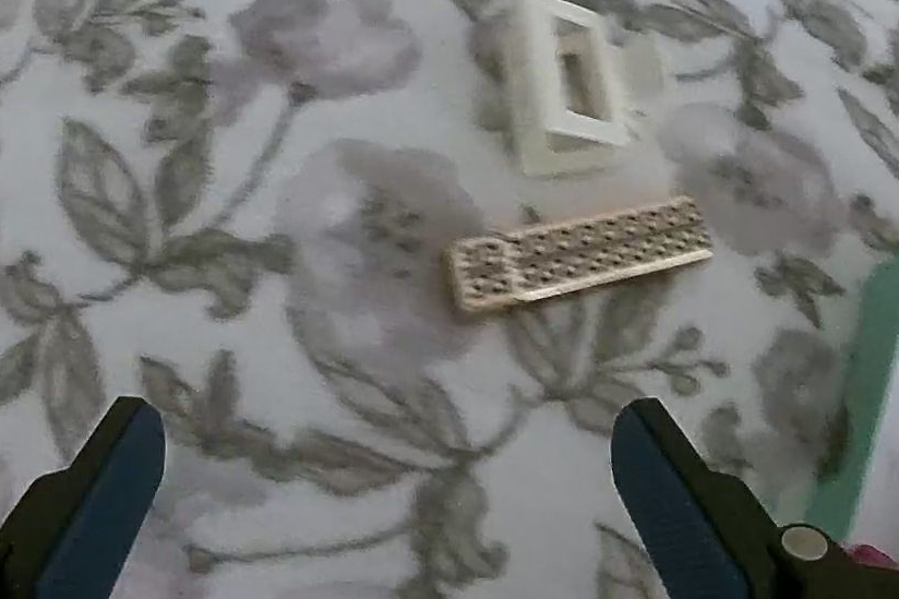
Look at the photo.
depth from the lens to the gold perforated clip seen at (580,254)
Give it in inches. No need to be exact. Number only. 7
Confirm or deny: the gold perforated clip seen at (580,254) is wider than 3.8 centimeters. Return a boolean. false
